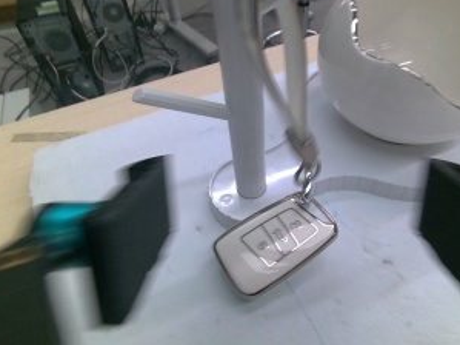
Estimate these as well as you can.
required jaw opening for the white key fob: 4 cm
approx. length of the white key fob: 7 cm
